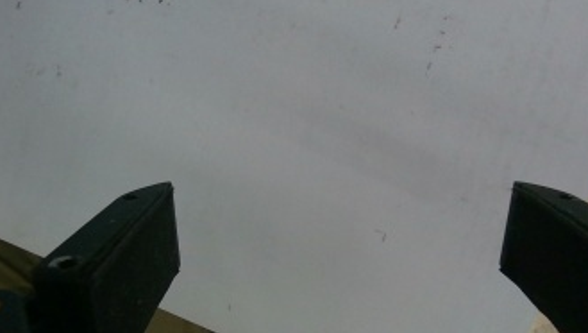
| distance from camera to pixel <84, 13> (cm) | 25.6 |
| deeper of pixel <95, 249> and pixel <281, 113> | pixel <281, 113> |
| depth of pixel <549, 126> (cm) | 22.4 |
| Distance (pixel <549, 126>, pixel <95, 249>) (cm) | 24.5 |
